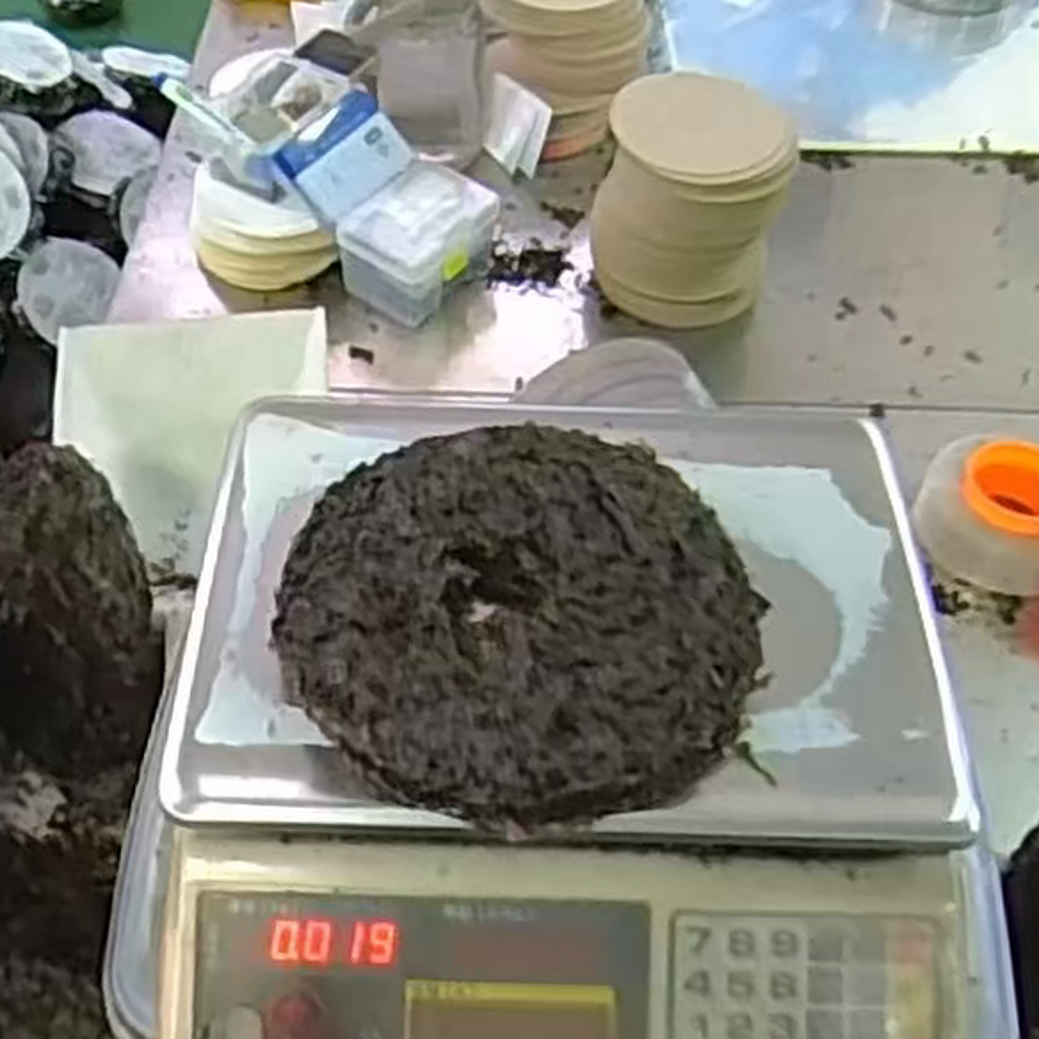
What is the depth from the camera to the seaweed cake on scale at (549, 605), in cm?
52.8
